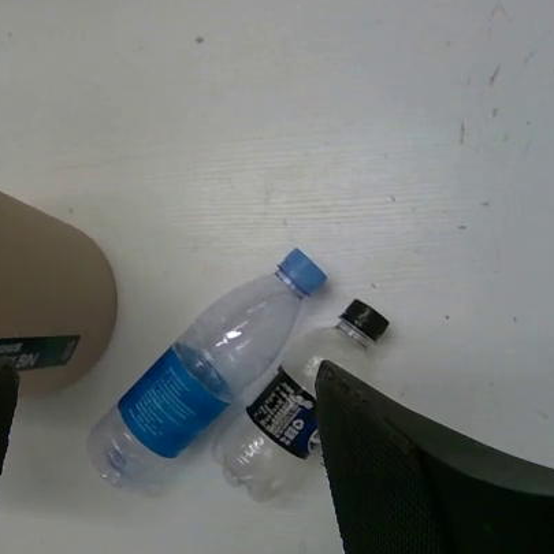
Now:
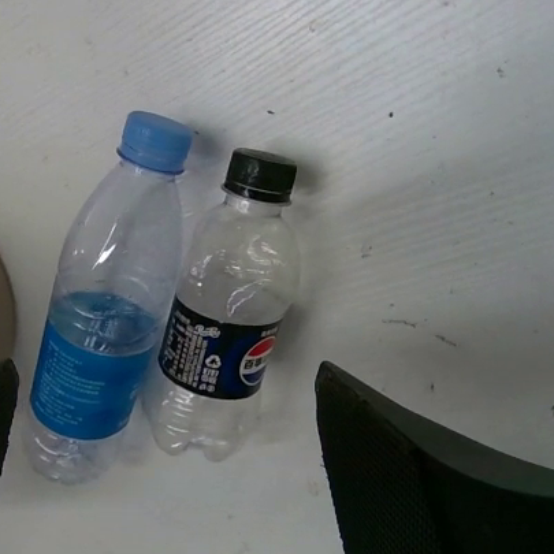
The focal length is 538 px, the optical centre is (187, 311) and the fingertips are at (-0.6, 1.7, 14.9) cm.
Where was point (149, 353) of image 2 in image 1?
[231, 406]
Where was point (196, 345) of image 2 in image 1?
[291, 409]
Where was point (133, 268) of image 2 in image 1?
[250, 344]
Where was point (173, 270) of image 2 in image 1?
[270, 356]
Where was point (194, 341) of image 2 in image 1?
[291, 406]
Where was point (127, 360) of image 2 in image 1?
[217, 403]
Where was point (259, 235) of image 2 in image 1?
[351, 355]
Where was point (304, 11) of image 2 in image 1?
[415, 240]
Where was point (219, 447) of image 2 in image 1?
[270, 487]
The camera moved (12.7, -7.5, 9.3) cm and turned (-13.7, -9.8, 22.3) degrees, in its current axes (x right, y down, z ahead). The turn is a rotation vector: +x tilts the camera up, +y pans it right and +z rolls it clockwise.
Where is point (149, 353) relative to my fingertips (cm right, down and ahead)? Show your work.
Match in image 1: (231, 406)
Lens distortion: small
Without the rotation = (231, 406) rotated by (13.7, 9.8, -22.3) degrees = (332, 238)
Disparity in x = 332 - 149 = 183 px
Pixels from centre = 332 - 187 = 145 px
Depth = (focal length * move right - pixels from centre * move ahead) / disparity = (538 * 12.7 - 145 * 9.3) / 183 = (6832.6 - 1348.5) / 183 = 5484.1 / 183 = 30.0 cm
Right of the camera = (x - centre x) * depth / focal length = (149 - 187) * 30.0 / 538 = -2.1 cm
Down from the camera = (y - centre y) * depth / focal length = (353 - 311) * 30.0 / 538 = 2.3 cm
Offset = (right, down, depth) - fingertips = (-2.1, 2.3, 30.0) - (-0.6, 1.7, 14.9) = (-1.5, 0.6, 15.1) cm
Between the fingers? no
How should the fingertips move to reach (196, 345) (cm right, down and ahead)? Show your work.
Match in image 1: (291, 409)
Lens distortion: small
Without the rotation = (291, 409) rotated by (13.7, 9.8, -22.3) degrees = (394, 217)
Disparity in x = 394 - 196 = 198 px
Pixels from centre = 394 - 187 = 207 px
Depth = (focal length * move right - pixels from centre * move ahead) / disparity = (538 * 12.7 - 207 * 9.3) / 198 = (6832.6 - 1925.1) / 198 = 4907.5 / 198 = 24.8 cm
Right of the camera = (x - centre x) * depth / focal length = (196 - 187) * 24.8 / 538 = 0.4 cm
Down from the camera = (y - centre y) * depth / focal length = (345 - 311) * 24.8 / 538 = 1.6 cm
Offset = (right, down, depth) - fingertips = (0.4, 1.6, 24.8) - (-0.6, 1.7, 14.9) = (1.0, -0.1, 9.9) cm
Between the fingers? no
